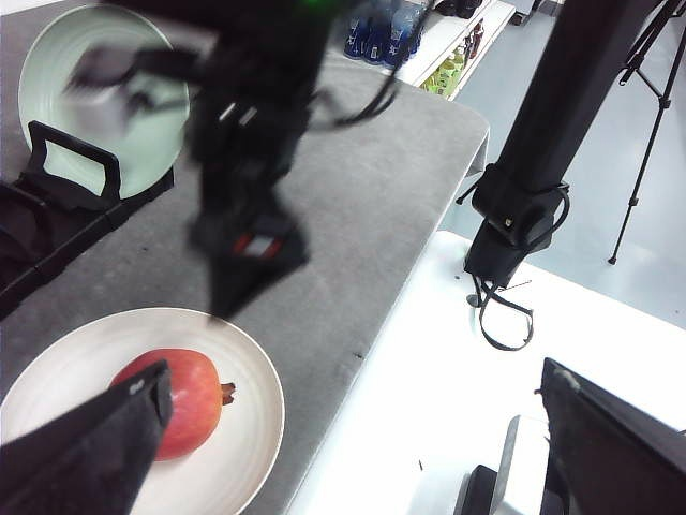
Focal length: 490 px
farther item, the spot at 149,246 vs the spot at 658,451 = the spot at 149,246
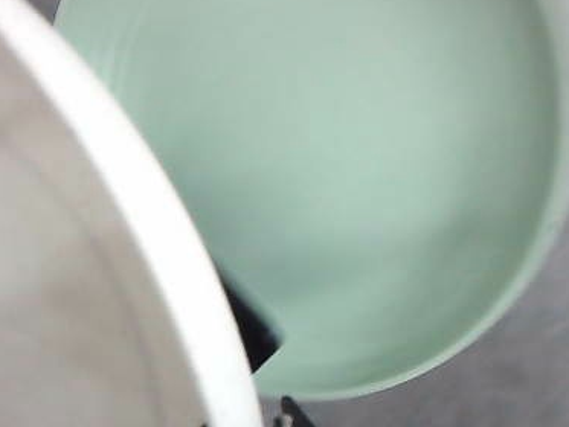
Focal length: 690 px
farther item, the spot at 345,412 vs the spot at 113,215 = the spot at 345,412
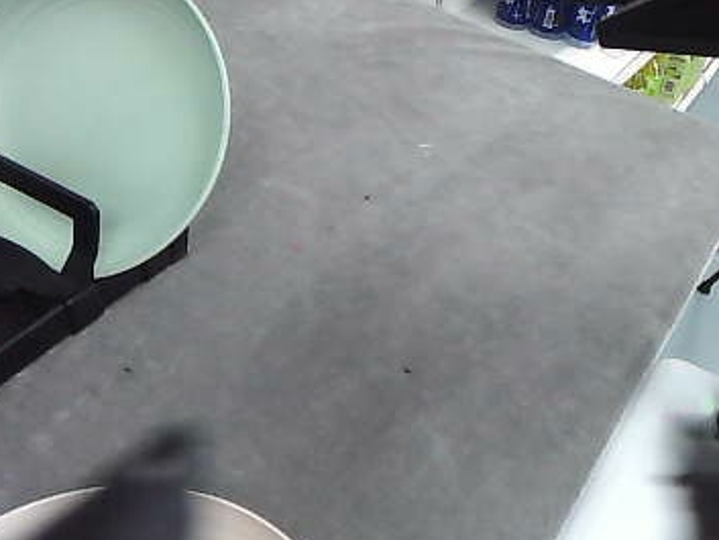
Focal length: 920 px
farther item, the spot at 491,184 vs the spot at 388,534 = the spot at 491,184
